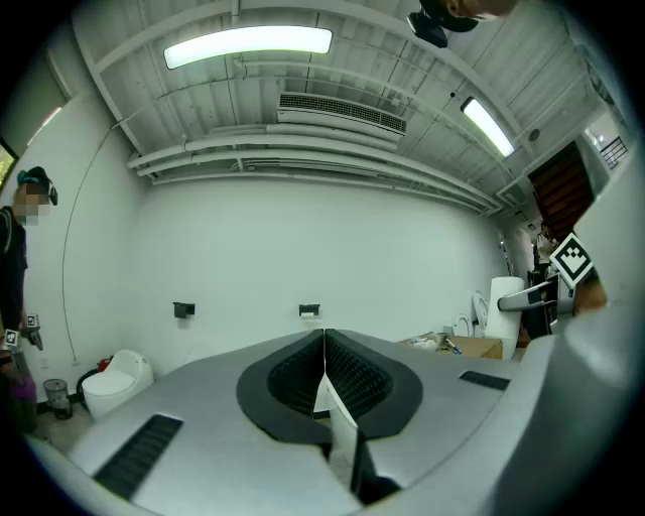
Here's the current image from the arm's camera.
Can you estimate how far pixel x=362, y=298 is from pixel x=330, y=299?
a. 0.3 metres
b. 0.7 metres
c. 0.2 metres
a. 0.3 metres
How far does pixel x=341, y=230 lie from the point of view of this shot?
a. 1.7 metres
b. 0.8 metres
a. 1.7 metres
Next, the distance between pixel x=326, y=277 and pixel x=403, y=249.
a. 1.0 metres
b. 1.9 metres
a. 1.0 metres
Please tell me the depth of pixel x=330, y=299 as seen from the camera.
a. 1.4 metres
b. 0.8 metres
a. 1.4 metres
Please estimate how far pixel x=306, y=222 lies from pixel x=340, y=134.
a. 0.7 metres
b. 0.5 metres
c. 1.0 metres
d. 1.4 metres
c. 1.0 metres
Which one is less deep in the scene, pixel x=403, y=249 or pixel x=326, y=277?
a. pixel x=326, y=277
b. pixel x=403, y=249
a. pixel x=326, y=277
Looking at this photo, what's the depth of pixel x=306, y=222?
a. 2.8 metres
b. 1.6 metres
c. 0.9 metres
b. 1.6 metres
